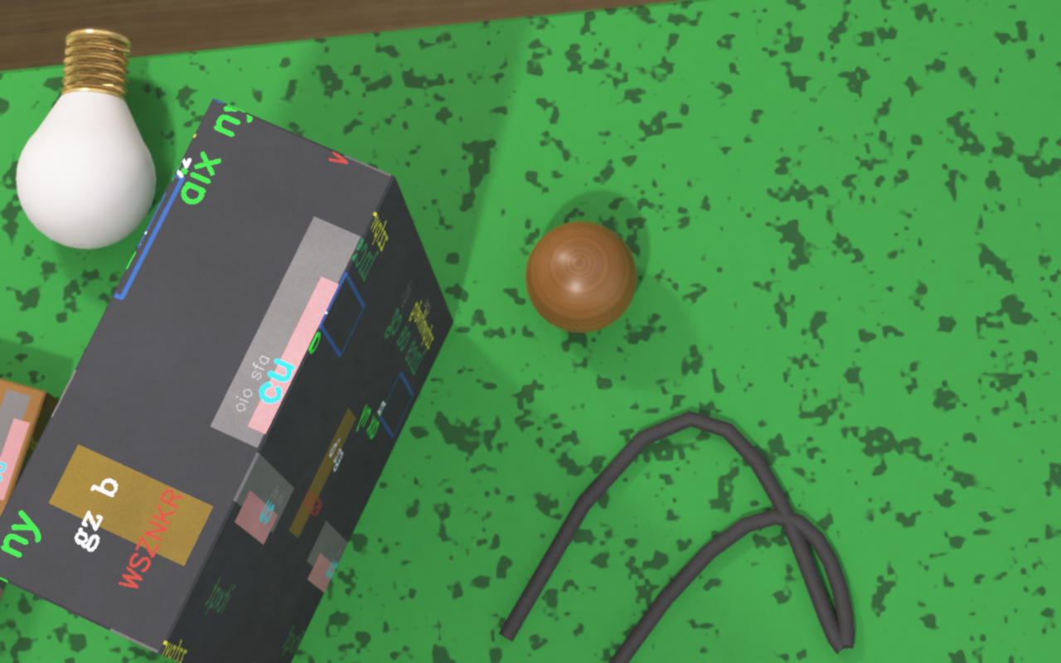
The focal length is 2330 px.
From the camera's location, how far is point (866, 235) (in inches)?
35.79

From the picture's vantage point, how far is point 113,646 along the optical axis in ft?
2.921

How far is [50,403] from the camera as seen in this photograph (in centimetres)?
89.3

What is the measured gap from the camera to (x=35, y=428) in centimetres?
88.2

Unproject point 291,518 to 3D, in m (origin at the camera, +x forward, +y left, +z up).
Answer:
(0.781, 0.080, -0.063)

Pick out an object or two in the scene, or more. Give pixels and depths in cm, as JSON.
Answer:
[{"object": "ball", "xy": [581, 277], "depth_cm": 86.9}]

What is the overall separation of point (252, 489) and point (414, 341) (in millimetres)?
153

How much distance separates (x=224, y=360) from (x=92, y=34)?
0.808 feet

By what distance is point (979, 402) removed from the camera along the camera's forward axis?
2.925ft

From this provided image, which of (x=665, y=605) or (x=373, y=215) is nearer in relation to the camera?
(x=373, y=215)

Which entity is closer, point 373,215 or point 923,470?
point 373,215

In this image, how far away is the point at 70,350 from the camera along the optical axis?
3.012 ft

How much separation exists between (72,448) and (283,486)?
0.076 m

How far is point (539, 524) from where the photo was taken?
0.891 metres

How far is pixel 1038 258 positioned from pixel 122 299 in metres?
0.374

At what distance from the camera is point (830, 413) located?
0.894 m

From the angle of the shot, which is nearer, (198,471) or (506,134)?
(198,471)

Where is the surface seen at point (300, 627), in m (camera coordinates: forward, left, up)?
(0.874, 0.086, -0.111)
